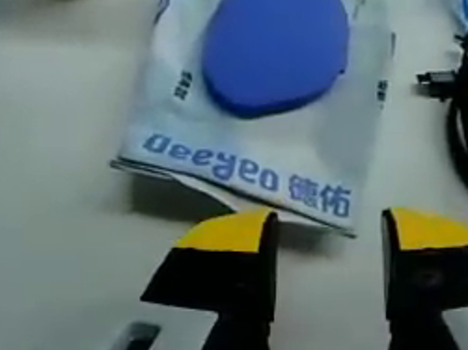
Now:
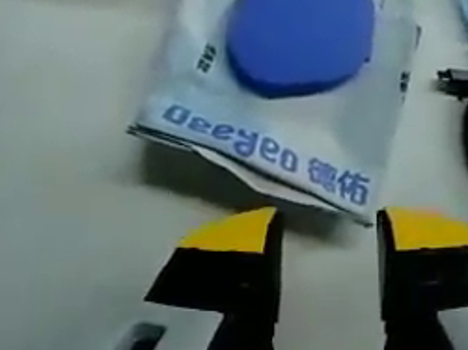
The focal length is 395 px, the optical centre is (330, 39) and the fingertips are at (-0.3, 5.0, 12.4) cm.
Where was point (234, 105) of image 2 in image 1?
[212, 129]
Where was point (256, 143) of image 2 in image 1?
[235, 165]
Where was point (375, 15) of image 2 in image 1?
[349, 25]
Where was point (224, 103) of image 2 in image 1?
[203, 128]
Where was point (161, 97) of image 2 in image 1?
[141, 128]
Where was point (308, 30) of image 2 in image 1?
[281, 47]
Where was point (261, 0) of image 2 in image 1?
[234, 21]
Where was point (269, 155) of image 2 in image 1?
[248, 176]
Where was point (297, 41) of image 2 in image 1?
[271, 60]
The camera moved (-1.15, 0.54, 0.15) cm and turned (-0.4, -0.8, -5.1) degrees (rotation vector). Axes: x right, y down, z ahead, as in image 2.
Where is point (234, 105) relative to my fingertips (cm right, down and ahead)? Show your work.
Same point in image 1: (212, 129)
Lens distortion: too large to triangulate
Estimated depth ≈ 16.5 cm
Right of the camera ≈ -4.2 cm
Down from the camera ≈ 2.8 cm
Offset = (right, down, depth) - fingertips = (-4.2, 2.8, 16.5) - (-0.3, 5.0, 12.4) = (-3.9, -2.2, 4.1) cm
Is that point where the fingertips would close? no
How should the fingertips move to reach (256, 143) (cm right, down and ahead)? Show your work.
Same point in image 1: (235, 165)
Lens distortion: too large to triangulate
Estimated depth ≈ 14.5 cm
Right of the camera ≈ -2.8 cm
Down from the camera ≈ 4.0 cm
Offset = (right, down, depth) - fingertips = (-2.8, 4.0, 14.5) - (-0.3, 5.0, 12.4) = (-2.5, -1.0, 2.1) cm
Is that point where the fingertips would close? no
